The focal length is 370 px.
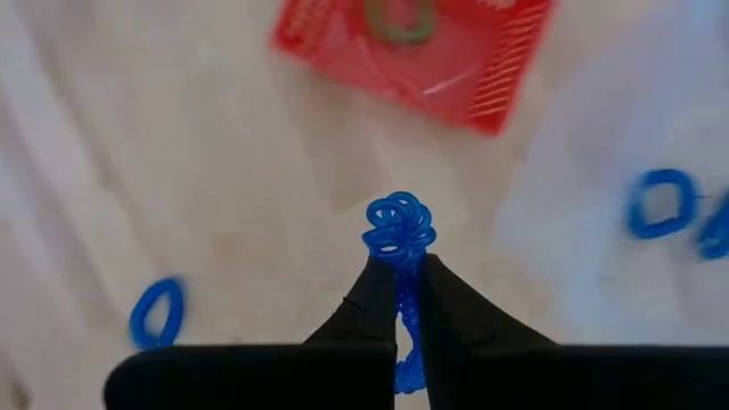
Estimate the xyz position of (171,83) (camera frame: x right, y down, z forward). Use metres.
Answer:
(-0.148, -0.094, 0.278)

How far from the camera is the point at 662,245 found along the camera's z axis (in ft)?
0.954

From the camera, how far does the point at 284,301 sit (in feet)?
0.955

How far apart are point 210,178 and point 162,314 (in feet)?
0.372

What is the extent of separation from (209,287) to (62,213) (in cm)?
12.7

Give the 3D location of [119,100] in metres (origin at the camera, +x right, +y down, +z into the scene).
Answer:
(-0.188, -0.081, 0.278)

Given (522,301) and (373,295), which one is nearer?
(373,295)

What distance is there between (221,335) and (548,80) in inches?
12.76

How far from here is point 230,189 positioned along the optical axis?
0.284 metres

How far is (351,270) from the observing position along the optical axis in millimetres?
290

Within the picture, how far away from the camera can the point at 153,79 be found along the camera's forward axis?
0.277 metres

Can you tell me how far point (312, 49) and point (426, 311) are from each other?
9.52 inches

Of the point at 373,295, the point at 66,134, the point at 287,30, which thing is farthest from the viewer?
the point at 66,134

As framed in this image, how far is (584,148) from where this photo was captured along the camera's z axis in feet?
0.935

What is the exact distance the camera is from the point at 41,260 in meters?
0.285

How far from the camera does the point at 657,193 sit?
0.287 m

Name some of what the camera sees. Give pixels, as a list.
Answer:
- held blue spring keychain (398, 228)

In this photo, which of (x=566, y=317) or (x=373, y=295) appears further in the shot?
(x=566, y=317)
